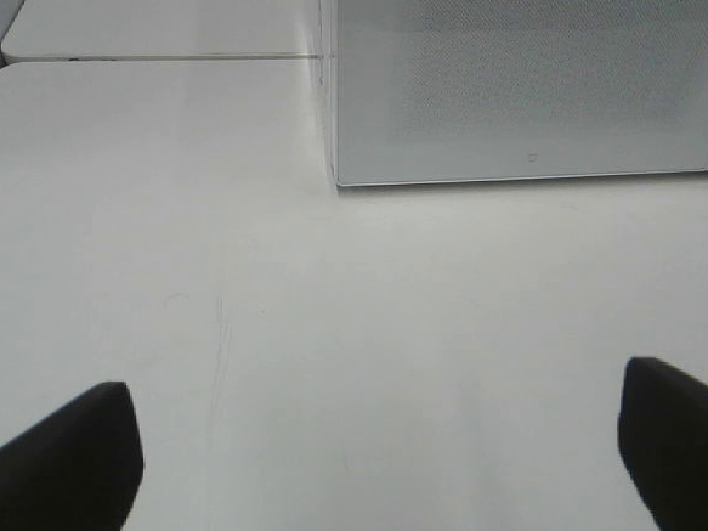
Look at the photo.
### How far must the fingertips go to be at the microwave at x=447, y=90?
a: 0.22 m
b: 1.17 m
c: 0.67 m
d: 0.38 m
d

